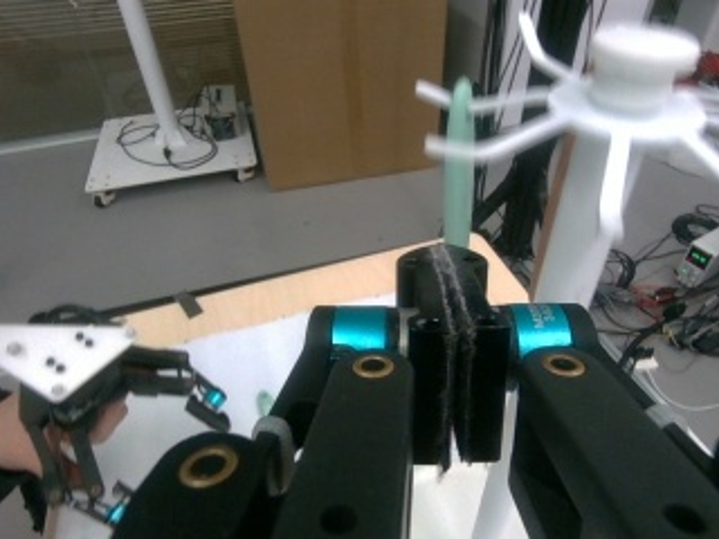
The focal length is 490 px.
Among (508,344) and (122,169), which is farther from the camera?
(122,169)

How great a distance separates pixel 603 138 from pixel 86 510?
0.378 meters

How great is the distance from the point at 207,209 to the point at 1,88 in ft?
3.935

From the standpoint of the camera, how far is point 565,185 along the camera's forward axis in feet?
0.467

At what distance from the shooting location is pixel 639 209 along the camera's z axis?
182.0 centimetres

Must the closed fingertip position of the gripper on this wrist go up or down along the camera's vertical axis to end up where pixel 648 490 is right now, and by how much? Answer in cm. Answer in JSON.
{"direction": "down", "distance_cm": 1.6}

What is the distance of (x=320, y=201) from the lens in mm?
1941

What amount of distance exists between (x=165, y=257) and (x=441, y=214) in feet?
3.303

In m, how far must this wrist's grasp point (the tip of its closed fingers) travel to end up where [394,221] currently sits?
1.728

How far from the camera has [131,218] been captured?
1.923 meters

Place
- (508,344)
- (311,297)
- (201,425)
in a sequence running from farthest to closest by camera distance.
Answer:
(311,297)
(201,425)
(508,344)

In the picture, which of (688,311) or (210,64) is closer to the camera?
(688,311)

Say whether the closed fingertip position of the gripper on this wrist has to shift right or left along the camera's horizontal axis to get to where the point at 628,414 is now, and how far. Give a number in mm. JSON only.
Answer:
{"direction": "right", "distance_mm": 18}

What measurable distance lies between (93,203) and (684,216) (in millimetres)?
2292

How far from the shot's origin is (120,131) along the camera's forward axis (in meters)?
2.301

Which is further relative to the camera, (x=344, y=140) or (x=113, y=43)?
(x=113, y=43)

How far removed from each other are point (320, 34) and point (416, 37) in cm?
34.5

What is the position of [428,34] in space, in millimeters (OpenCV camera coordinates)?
(246, -837, 1722)

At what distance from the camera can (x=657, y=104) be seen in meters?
0.118

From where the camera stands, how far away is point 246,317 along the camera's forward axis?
0.658 metres

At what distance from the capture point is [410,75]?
5.917 ft

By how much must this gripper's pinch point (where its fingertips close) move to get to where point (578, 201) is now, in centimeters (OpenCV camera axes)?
(4.9, -2.6, 2.8)

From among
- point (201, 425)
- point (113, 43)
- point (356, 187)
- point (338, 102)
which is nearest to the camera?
point (201, 425)

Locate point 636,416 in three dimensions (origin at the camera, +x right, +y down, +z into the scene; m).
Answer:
(0.034, 0.018, 0.058)

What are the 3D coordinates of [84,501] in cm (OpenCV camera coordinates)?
(-18.6, 15.8, 34.0)

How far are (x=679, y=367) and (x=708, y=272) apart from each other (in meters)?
0.339

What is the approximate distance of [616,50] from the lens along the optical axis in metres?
0.112
